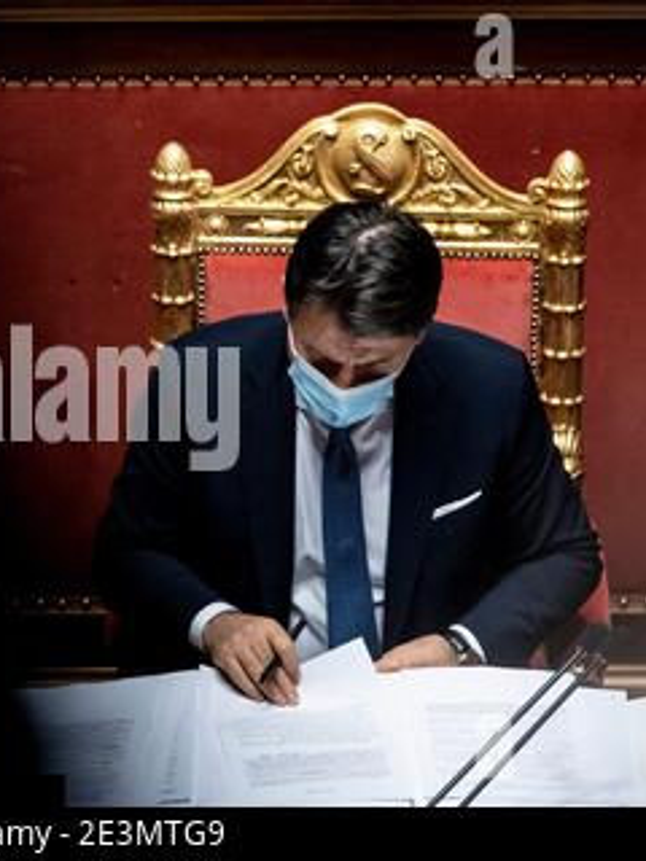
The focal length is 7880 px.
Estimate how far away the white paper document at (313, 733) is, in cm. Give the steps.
Opposite edges: (193, 761), (407, 761)
Physical span across the line of sight ≈ 25.5 cm
Span in pixels = 407 − 193 = 214 px
Depth = focal length × physical span / span in pixels = 7880 × 25.5 / 214 = 939.0 cm
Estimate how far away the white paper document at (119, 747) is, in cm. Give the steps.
Opposite edges: (22, 706), (196, 706)
Physical span across the line of sight ≈ 20.8 cm
Span in pixels = 196 − 22 = 174 px
Depth = focal length × physical span / span in pixels = 7880 × 20.8 / 174 = 942.0 cm
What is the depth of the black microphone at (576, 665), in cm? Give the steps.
Opposite edges: (610, 633), (454, 805)
Physical span across the line of sight ≈ 28.0 cm
Span in pixels = √((610 − 454)² + (805 − 633)²) = 232 px
Depth = focal length × physical span / span in pixels = 7880 × 28.0 / 232 = 951.0 cm
